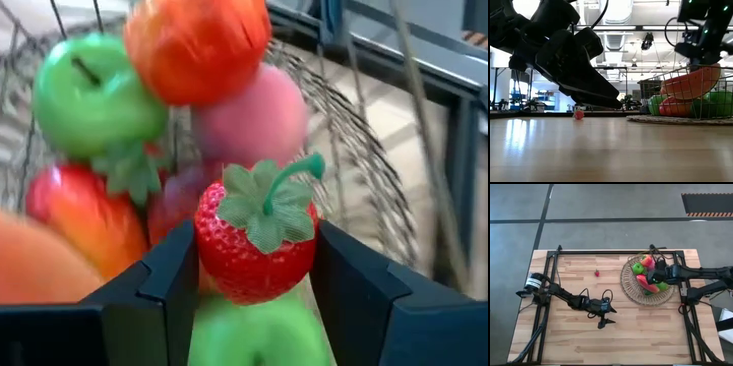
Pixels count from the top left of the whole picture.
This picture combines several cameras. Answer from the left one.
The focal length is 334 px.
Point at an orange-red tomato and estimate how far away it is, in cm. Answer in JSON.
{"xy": [196, 41], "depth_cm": 15.0}
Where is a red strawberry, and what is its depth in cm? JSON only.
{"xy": [252, 244], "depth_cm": 9.0}
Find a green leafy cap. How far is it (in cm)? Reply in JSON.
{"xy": [268, 204], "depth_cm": 9.2}
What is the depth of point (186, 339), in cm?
8.1
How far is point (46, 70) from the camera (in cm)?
19.0
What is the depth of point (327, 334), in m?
0.090
